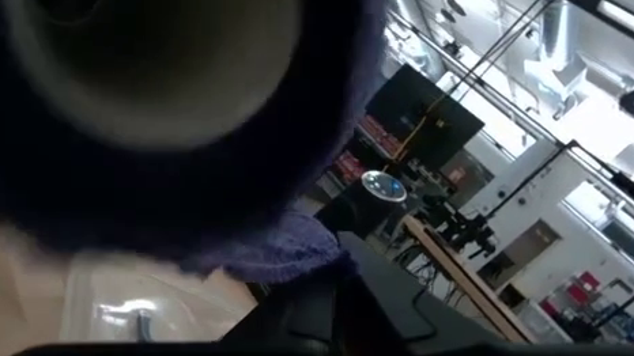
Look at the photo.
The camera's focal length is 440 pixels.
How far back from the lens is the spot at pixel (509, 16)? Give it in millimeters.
I'd say 4016 mm.

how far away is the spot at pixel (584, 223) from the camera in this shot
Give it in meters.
I'd say 3.993 m.

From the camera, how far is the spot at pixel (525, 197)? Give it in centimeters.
Maybe 422.7 cm.

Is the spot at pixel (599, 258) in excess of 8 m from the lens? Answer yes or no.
no

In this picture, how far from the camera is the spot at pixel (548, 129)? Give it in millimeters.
It's about 4268 mm away.

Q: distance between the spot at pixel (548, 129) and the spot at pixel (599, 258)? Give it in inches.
I'd say 48.6 in.

